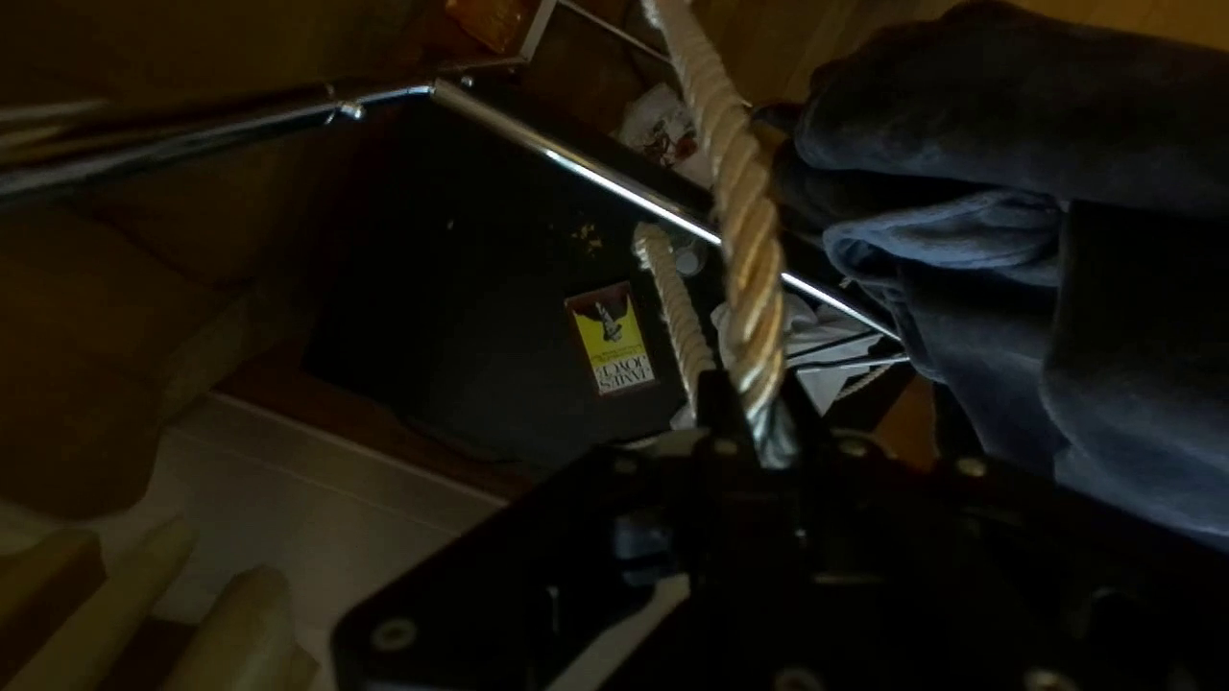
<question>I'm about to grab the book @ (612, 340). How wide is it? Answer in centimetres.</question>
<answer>9.7 centimetres wide.</answer>
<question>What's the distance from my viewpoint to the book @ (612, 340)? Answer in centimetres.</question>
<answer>It's 115.7 centimetres away.</answer>
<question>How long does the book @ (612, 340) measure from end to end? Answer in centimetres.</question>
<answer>Around 18.1 centimetres long.</answer>
